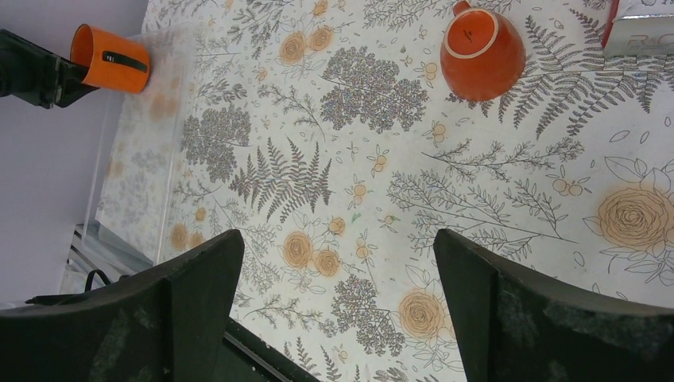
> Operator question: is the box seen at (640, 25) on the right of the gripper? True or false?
true
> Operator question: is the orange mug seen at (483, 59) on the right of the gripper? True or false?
true
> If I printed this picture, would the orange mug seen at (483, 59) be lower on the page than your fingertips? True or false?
false
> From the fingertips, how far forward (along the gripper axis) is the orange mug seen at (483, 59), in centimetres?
15.0 cm
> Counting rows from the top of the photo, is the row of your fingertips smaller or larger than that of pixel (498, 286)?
smaller
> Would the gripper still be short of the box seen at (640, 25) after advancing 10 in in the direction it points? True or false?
false
